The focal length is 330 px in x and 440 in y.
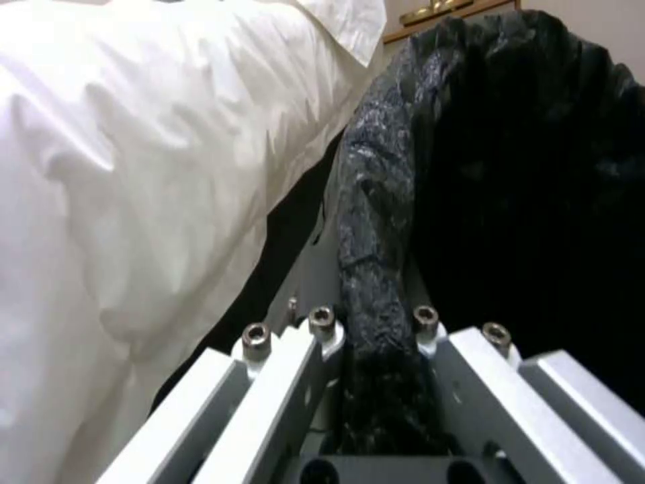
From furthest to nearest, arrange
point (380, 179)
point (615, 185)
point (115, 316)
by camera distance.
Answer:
1. point (115, 316)
2. point (615, 185)
3. point (380, 179)

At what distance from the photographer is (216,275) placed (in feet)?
1.150

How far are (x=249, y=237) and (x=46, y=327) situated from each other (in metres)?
0.212

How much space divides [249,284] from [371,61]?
52.8 cm

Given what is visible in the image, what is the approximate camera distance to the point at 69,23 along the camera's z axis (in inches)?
10.74

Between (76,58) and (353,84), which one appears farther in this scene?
(353,84)

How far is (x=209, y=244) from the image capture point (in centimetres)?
33.3

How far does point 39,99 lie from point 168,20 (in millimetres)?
180

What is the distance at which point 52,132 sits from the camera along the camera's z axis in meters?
0.227

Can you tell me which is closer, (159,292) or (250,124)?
(159,292)

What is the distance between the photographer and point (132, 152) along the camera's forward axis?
0.272 m

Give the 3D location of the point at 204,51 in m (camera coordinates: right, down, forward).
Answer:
(-0.135, -0.164, 0.380)

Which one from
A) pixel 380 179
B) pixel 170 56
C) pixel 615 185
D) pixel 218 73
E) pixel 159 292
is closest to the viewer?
pixel 380 179

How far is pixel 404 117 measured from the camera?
130 millimetres

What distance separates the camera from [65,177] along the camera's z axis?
0.228 meters

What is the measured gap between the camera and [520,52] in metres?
0.153

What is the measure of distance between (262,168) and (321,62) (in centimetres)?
36.8

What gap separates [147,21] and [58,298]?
0.235 m

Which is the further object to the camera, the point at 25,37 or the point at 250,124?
the point at 250,124

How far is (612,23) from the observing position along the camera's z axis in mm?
1040

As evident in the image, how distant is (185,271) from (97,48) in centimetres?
16.1

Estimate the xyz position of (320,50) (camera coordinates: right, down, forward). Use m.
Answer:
(-0.002, -0.304, 0.701)

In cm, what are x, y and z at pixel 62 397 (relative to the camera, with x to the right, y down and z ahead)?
(-17.3, 7.9, 21.7)
